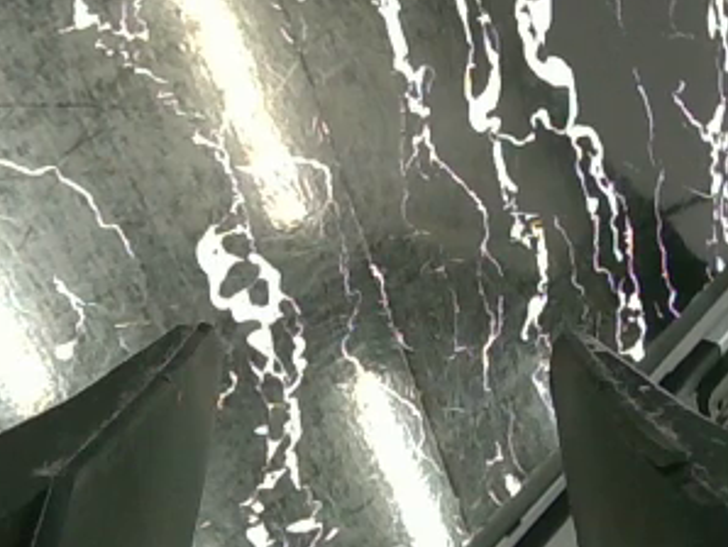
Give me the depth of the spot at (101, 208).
28.2 cm
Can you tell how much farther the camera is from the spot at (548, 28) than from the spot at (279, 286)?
6.3 cm
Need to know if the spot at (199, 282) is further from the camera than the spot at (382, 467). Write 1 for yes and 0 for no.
0
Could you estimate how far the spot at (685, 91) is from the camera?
47.4 cm
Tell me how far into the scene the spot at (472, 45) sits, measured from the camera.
36.8 cm
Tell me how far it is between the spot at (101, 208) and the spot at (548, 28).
21.0 cm
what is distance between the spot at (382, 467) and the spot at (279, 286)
9.8 cm
